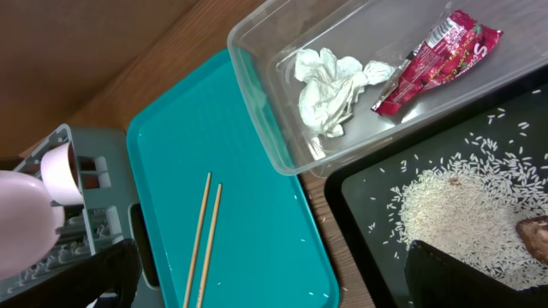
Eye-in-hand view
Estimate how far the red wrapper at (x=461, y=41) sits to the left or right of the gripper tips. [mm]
right by 195
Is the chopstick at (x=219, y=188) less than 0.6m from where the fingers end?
Yes.
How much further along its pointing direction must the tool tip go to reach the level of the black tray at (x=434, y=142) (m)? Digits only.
0.211
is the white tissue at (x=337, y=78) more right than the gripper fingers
Yes.
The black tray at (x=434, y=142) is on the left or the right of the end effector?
right
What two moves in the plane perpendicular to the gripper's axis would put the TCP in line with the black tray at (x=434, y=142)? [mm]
right by 178 / down by 45
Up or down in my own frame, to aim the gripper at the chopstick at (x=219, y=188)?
down
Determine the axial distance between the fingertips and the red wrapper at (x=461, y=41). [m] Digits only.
0.237
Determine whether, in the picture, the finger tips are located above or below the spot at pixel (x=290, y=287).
Above.
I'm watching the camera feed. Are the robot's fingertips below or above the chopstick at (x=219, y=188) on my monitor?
Below.
